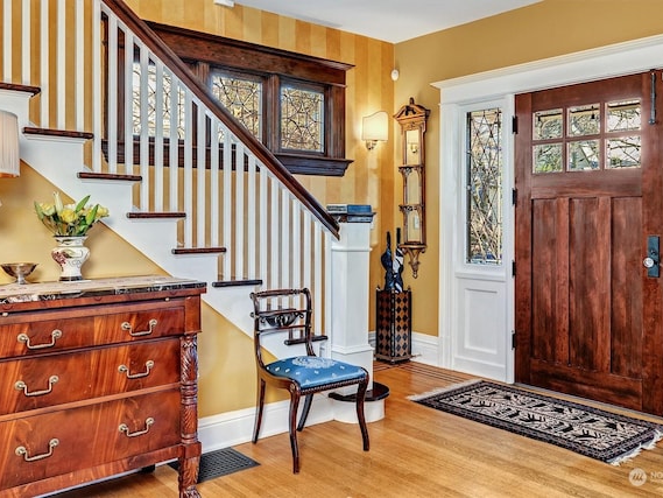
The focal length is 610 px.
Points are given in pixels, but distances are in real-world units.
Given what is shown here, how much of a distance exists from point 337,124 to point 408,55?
974 millimetres

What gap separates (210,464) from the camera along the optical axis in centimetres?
305

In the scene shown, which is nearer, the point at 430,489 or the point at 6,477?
the point at 6,477

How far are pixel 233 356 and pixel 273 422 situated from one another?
48 cm

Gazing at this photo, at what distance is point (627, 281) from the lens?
3981 millimetres

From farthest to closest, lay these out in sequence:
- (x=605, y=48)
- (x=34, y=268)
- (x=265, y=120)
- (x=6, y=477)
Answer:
(x=265, y=120), (x=605, y=48), (x=34, y=268), (x=6, y=477)

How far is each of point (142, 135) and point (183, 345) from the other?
1.08 meters

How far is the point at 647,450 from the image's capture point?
3233mm

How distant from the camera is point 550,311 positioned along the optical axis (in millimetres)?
4421

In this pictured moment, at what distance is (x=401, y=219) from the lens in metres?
5.65

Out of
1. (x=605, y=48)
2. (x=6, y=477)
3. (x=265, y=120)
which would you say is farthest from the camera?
(x=265, y=120)

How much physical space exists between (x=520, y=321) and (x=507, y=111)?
1.61 metres

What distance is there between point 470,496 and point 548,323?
6.76 ft

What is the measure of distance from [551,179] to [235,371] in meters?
2.63

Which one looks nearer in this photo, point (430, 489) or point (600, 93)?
point (430, 489)

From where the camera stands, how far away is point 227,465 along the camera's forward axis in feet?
9.96

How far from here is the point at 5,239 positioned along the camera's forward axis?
8.70 feet

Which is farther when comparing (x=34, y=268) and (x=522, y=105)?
(x=522, y=105)

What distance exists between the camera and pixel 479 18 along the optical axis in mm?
4847

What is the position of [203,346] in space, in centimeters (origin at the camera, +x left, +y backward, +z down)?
(67, -319, 51)

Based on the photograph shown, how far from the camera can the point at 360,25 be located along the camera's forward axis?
515 centimetres

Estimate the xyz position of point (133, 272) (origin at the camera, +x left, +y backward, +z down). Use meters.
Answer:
(0.96, -2.98, 0.11)

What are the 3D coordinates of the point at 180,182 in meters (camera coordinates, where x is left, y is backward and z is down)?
(1.04, -4.21, -0.46)
